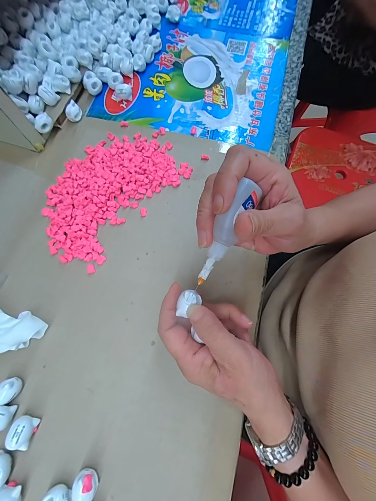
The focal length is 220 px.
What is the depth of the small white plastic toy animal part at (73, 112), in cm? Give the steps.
Edge pixels: (66, 106), (80, 119)
True span ≈ 3.0 cm
Apparent span = √((80 - 66)² + (119 - 106)²) = 19 px
Depth = focal length × true span / apparent span = 220 × 3.0 / 19 = 34.7 cm
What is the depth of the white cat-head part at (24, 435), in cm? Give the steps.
Edge pixels: (30, 415), (12, 451)
True span ≈ 3.9 cm
Apparent span = √((30 - 12)² + (451 - 415)²) = 40 px
Depth = focal length × true span / apparent span = 220 × 3.9 / 40 = 21.4 cm
